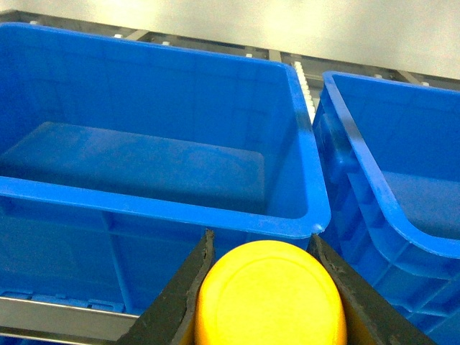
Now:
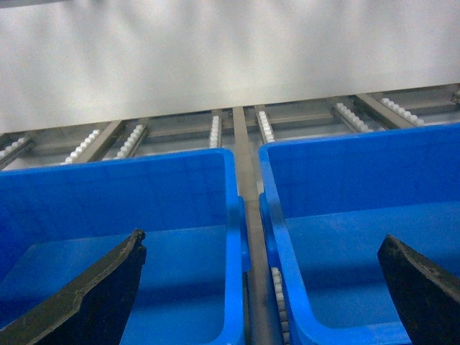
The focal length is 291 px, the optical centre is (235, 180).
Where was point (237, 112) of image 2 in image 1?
[274, 55]
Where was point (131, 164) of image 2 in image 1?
[180, 54]
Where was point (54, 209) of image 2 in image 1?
[79, 86]
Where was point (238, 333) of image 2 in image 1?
[326, 218]
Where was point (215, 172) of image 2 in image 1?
[267, 87]
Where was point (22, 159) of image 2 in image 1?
hidden
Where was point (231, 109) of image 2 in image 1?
[267, 51]
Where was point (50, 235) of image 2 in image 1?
[66, 116]
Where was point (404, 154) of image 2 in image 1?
out of view
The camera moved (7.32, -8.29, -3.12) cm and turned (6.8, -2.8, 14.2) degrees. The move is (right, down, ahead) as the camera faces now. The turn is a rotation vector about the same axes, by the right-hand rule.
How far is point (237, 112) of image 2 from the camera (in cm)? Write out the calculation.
In image 1: (274, 55)
Lens distortion: small
Without the rotation = (274, 55) rotated by (-6.8, 2.8, -14.2) degrees = (260, 86)
Parallax in y = 86 - 112 = -26 px
Pixels from centre = 86 - 180 = -94 px
Depth = (focal length · move down - pixels from centre · move ahead) / parallax = (291 · (-8.29) - (-94) · (-3.12)) / (-26) = (-2412.39 - 293.28) / (-26) = -2705.67 / (-26) = 104.1 cm
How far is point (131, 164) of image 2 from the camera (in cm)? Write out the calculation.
In image 1: (180, 54)
Lens distortion: small
Without the rotation = (180, 54) rotated by (-6.8, 2.8, -14.2) degrees = (173, 108)
Parallax in y = 108 - 164 = -56 px
Pixels from centre = 108 - 180 = -72 px
Depth = (focal length · move down - pixels from centre · move ahead) / parallax = (291 · (-8.29) - (-72) · (-3.12)) / (-56) = (-2412.39 - 224.64) / (-56) = -2637.03 / (-56) = 47.1 cm
